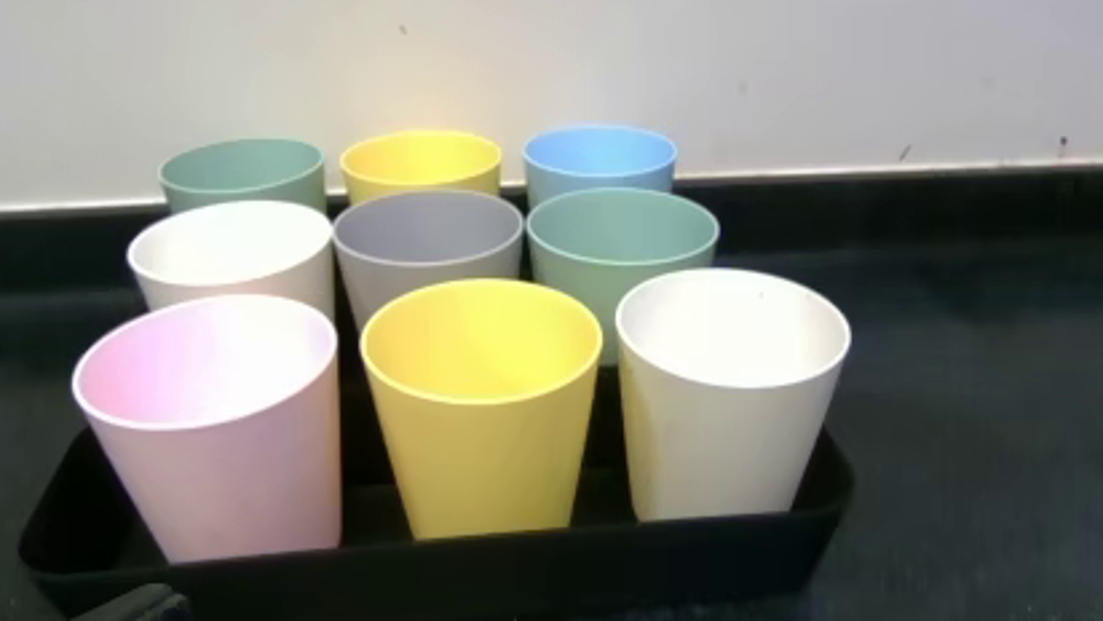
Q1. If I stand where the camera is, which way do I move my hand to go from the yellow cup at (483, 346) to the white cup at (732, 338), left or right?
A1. right

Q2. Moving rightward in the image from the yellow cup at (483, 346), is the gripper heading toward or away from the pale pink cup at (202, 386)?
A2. away from

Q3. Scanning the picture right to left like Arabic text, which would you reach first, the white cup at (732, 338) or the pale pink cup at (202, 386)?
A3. the white cup

